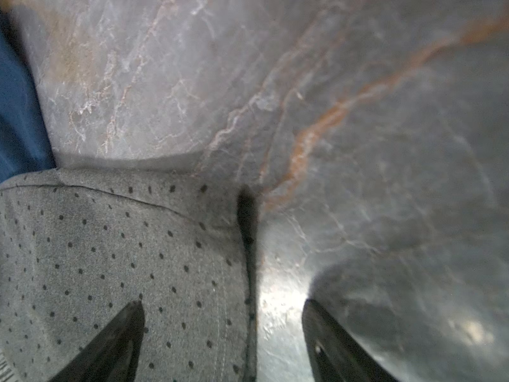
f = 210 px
How much more forward travel do the fingers need to be level with the dotted cloth at pixel x=95, y=239? [cm]
=> About 6.5 cm, forward only.
gripper to the dotted cloth at pixel x=95, y=239: go left or go right?
=> Pretty sure it's left.
